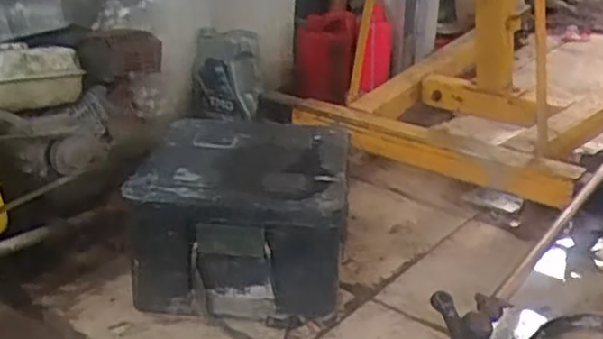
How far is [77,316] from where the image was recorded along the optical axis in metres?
1.141

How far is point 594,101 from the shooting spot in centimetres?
174.0

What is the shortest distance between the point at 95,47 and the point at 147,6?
34.5cm

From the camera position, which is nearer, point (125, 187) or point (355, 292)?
point (125, 187)

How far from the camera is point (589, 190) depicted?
123.1 centimetres

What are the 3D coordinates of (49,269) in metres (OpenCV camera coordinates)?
(-0.475, 0.188, 1.269)

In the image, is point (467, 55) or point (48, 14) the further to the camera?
point (467, 55)

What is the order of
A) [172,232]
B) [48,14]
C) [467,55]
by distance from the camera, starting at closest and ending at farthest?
[172,232]
[48,14]
[467,55]

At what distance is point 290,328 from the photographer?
1148mm

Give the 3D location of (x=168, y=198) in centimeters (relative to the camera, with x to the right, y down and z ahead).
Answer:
(-21.2, 4.7, 107.5)

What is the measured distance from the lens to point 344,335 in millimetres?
1150

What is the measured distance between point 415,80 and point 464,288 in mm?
746

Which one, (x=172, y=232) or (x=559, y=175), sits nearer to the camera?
(x=172, y=232)

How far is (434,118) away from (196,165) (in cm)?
97.7

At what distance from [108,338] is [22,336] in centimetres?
13.6

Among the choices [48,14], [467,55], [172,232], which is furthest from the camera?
[467,55]

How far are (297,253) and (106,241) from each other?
0.410m

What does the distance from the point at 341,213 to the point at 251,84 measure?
0.696 metres

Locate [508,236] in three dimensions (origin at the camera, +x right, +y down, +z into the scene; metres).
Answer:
(0.452, 0.147, 1.486)

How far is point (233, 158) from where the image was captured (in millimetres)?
1231

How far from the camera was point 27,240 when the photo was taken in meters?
1.141

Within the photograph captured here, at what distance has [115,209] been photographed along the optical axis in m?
1.259

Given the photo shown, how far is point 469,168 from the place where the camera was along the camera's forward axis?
4.633ft
